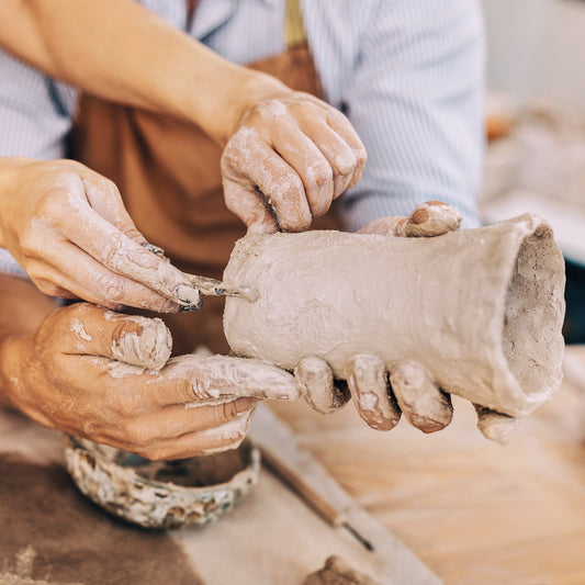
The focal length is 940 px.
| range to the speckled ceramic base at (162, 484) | 0.535 metres |
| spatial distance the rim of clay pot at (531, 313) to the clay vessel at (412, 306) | 0.073 metres |
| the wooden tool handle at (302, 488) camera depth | 0.622 metres |
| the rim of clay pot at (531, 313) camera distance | 0.485 metres |
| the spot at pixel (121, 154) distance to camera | 0.723 metres |
